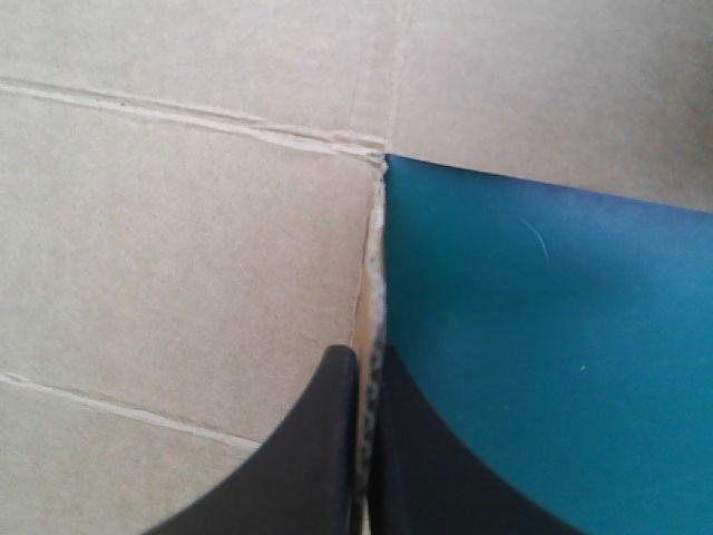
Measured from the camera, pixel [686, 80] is 13.1 centimetres away.
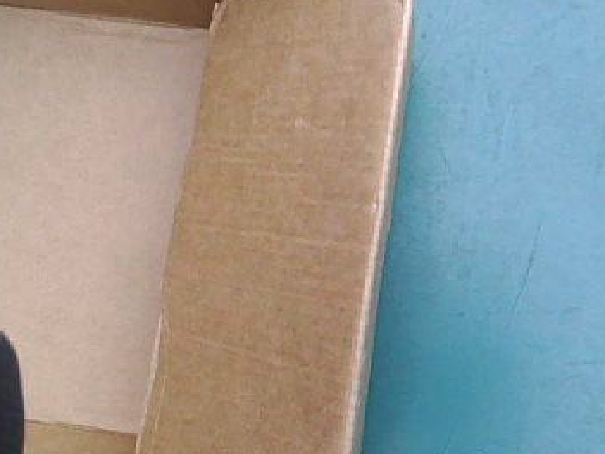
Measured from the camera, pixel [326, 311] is 24.4 centimetres away.
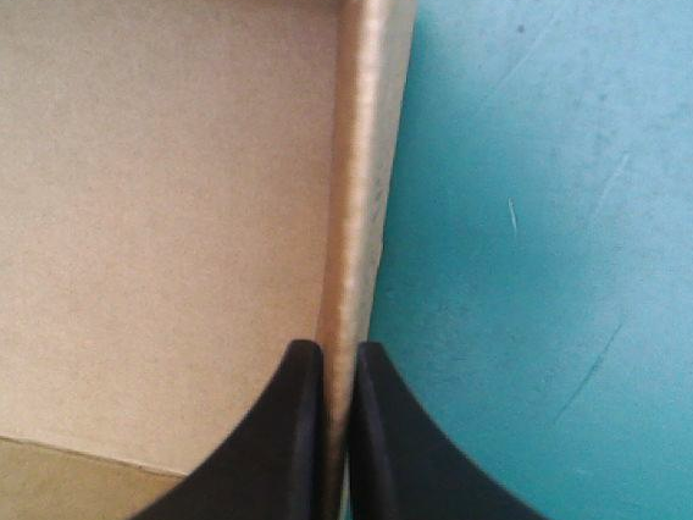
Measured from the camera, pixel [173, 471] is 22.6 centimetres away.
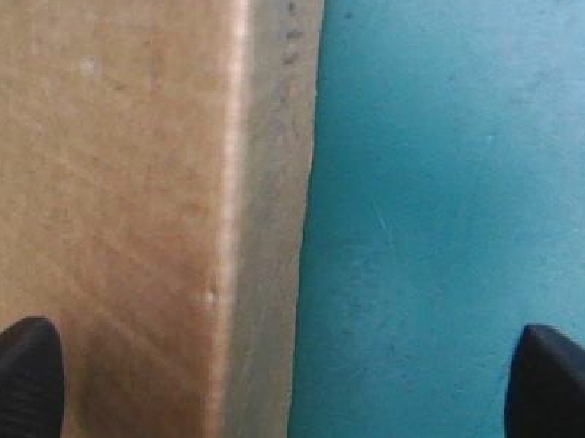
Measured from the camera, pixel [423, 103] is 19.0 centimetres away.
